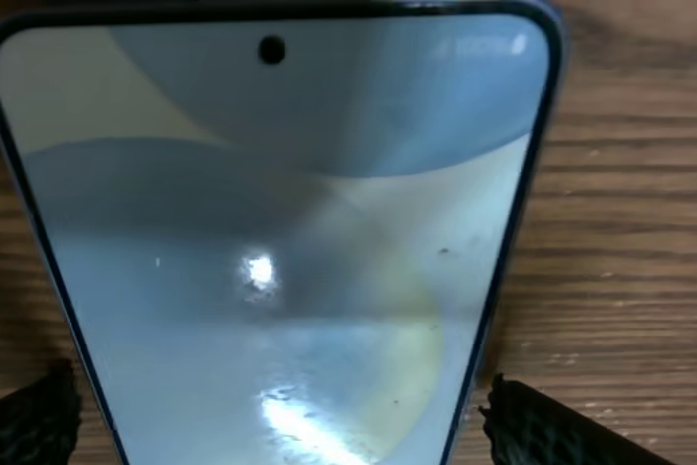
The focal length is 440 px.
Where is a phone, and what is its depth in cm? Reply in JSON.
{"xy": [271, 155], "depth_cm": 6.8}
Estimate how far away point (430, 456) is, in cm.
11.0
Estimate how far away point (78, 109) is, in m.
0.064
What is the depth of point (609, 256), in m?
0.084
